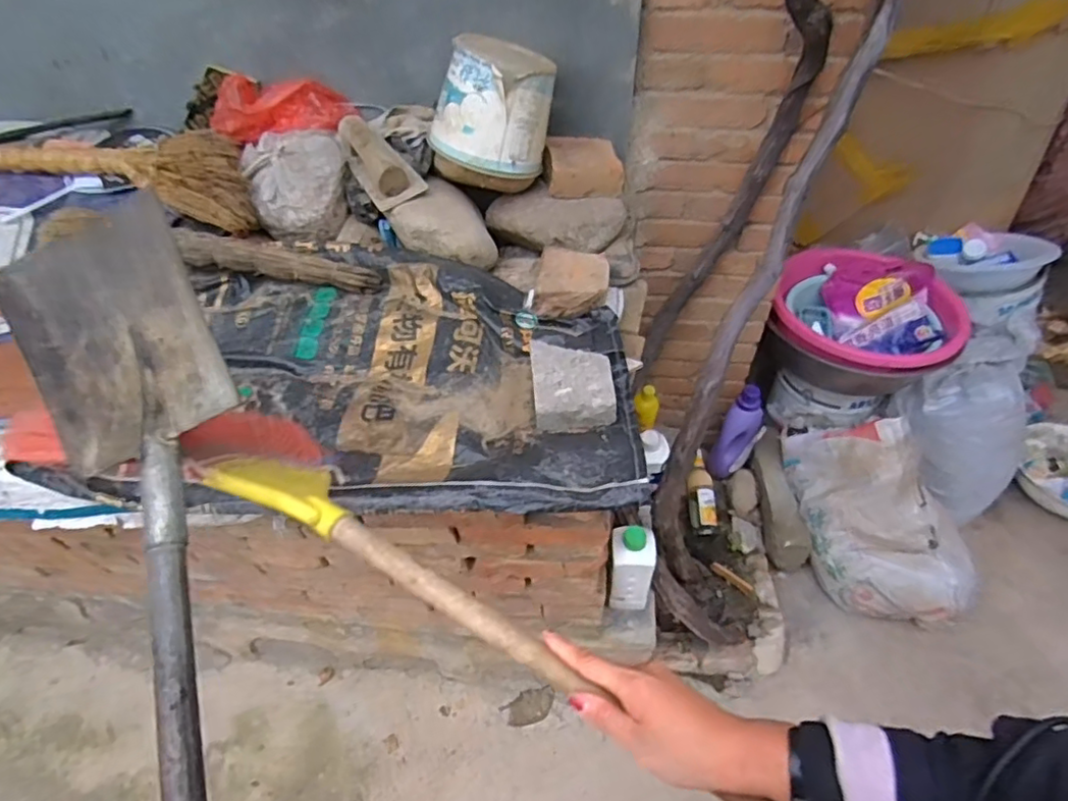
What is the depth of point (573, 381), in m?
0.857
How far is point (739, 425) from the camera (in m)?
1.620
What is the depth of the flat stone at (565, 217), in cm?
111.3
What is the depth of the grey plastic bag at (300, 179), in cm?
109.3
